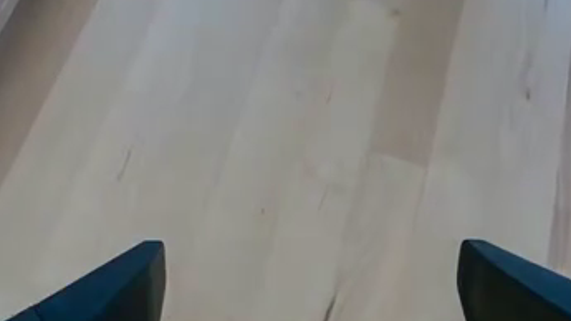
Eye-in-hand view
> does the spot at pixel [517, 40] sit closer to the lens than the spot at pixel [27, 129] does
True or false?
false
> How far from the camera would you say the spot at pixel [194, 22] is (inches)?
17 inches
> Checking: how far is the spot at pixel [475, 52] from my camera right now (inches)?
17 inches
> What's the camera's distance to the spot at pixel [263, 119] (inches)?
16 inches
